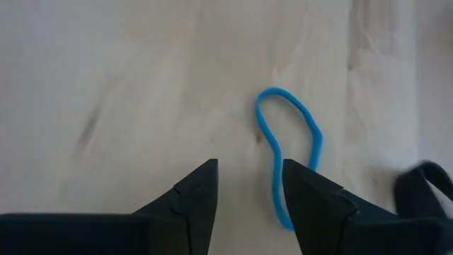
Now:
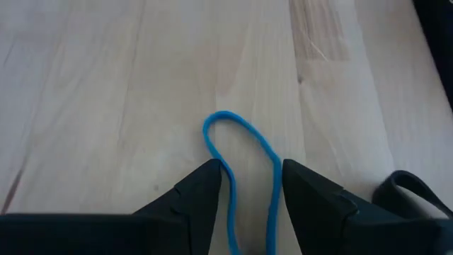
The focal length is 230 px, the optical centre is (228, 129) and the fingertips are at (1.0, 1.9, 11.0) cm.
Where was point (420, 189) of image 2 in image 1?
[441, 179]
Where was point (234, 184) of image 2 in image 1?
[279, 154]
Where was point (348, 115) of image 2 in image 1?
[386, 105]
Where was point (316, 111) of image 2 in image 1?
[358, 97]
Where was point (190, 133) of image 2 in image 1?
[245, 101]
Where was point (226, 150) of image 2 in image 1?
[275, 120]
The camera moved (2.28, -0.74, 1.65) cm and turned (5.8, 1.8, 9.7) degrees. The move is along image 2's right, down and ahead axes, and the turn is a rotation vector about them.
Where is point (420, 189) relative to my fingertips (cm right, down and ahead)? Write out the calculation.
In image 1: (441, 179)
Lens distortion: small
With the camera's turn undone = (441, 179) rotated by (-5.8, -1.8, -9.7) degrees = (439, 166)
Parallax in y = 166 - 189 = -23 px
Pixels from centre = 166 - 129 = 37 px
Depth = (focal length * move down - pixels from centre * move ahead) / parallax = (230 * (-0.74) - 37 * 1.65) / (-23) = (-170.2 - 61.05) / (-23) = -231.25 / (-23) = 10.1 cm
Right of the camera ~ 8.6 cm
Down from the camera ~ 2.6 cm
Offset = (right, down, depth) - fingertips = (8.6, 2.6, 10.1) - (1.0, 1.9, 11.0) = (7.6, 0.7, -0.9) cm
If I closed now, would that point be between the fingertips? no
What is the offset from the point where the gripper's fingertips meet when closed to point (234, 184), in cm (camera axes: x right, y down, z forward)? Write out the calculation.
In image 1: (279, 154)
Lens distortion: small
With the camera's turn undone = (279, 154) rotated by (-5.8, -1.8, -9.7) degrees = (278, 169)
Parallax in x = 278 - 234 = 44 px
Pixels from centre = 278 - 228 = 50 px
Depth = (focal length * move right - pixels from centre * move ahead) / parallax = (230 * 2.28 - 50 * 1.65) / 44 = (524.4 - 82.5) / 44 = 441.9 / 44 = 10.0 cm
Right of the camera = (x - centre x) * depth / focal length = (234 - 228) * 10.0 / 230 = 0.3 cm
Down from the camera = (y - centre y) * depth / focal length = (184 - 129) * 10.0 / 230 = 2.4 cm
Offset = (right, down, depth) - fingertips = (0.3, 2.4, 10.0) - (1.0, 1.9, 11.0) = (-0.7, 0.5, -1.0) cm
If I closed now, would that point be between the fingertips? yes
